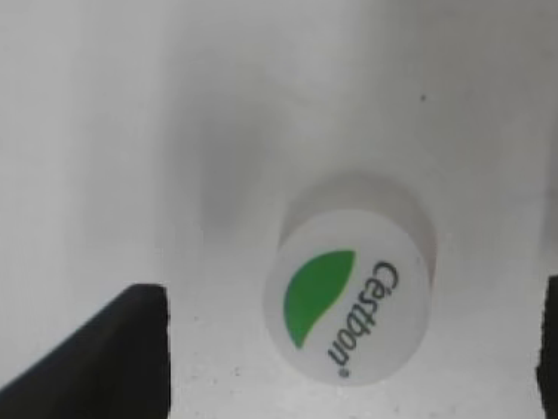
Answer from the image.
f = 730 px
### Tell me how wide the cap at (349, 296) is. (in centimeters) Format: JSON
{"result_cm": 3}

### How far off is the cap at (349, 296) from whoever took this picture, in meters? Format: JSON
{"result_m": 0.13}

